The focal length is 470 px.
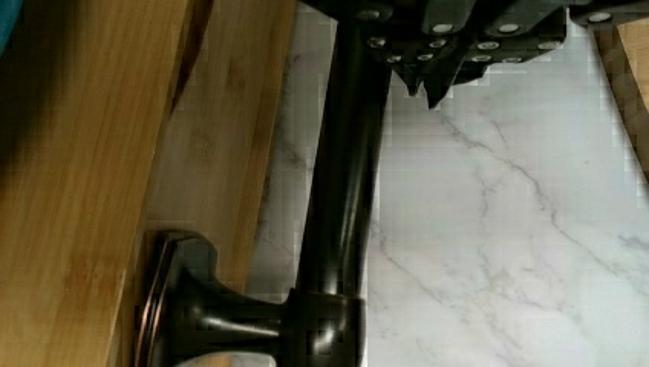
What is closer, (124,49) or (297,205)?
(124,49)

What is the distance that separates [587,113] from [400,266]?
0.125 meters

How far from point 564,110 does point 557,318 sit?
105 millimetres

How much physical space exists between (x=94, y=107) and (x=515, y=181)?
7.68 inches

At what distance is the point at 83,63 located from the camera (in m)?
0.117

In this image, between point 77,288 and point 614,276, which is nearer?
point 77,288

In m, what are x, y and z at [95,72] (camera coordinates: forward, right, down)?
(0.117, -0.058, -0.026)

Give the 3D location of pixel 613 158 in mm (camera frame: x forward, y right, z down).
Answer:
(239, 142, -10)

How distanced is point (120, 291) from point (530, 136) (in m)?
0.208

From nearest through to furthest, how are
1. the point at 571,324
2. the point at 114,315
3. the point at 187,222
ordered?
the point at 114,315, the point at 187,222, the point at 571,324

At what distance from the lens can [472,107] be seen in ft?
0.812

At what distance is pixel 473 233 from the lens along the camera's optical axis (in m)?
0.233

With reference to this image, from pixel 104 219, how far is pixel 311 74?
0.548ft

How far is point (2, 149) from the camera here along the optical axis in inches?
4.44

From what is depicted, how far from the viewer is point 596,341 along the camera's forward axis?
8.68 inches

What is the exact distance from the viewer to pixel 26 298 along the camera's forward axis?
0.105 metres

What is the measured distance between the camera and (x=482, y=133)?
244 mm

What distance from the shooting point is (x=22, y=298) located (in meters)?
0.105

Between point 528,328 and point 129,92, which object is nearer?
point 129,92

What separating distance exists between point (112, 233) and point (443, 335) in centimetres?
16.6

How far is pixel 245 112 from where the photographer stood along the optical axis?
19.4 cm

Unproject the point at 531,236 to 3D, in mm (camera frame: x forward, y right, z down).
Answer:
(232, 98, 28)

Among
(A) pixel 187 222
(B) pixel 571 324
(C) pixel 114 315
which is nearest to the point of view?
(C) pixel 114 315
